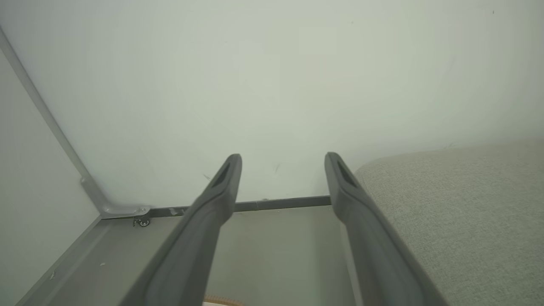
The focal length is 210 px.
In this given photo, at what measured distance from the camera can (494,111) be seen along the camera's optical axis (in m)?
0.568

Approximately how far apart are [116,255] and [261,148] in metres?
0.670

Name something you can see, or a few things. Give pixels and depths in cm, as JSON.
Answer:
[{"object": "seat", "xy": [459, 213], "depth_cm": 27.0}]

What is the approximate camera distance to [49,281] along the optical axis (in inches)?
25.30

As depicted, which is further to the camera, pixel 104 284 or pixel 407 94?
pixel 104 284

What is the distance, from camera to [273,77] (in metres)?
0.580

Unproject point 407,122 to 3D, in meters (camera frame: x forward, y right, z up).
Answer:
(0.615, 0.401, 0.141)

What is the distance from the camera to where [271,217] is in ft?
2.678

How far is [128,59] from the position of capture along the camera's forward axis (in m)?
0.587

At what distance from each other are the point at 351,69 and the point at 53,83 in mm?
910

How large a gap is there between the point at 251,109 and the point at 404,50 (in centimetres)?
42.6

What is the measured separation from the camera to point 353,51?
52.6cm

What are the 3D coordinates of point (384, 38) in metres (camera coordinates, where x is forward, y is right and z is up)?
(0.505, 0.276, 0.321)

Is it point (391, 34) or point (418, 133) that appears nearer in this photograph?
point (391, 34)

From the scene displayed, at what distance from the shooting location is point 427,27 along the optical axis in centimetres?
48.2

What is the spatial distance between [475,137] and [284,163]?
1.938 feet

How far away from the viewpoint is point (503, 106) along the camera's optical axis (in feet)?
1.822
